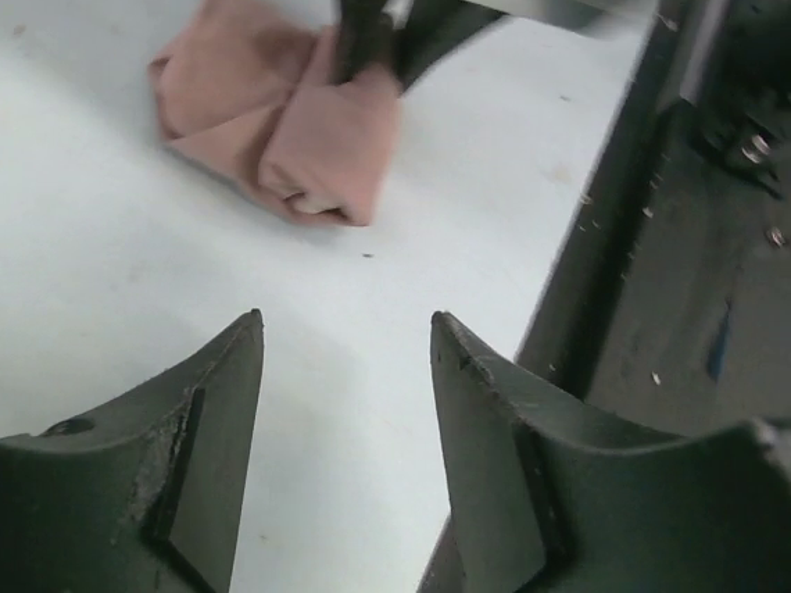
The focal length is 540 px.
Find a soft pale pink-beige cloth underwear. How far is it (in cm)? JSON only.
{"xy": [253, 110], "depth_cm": 21.7}
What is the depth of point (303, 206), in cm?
21.3
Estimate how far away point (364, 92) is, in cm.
21.9
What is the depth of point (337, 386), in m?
0.208
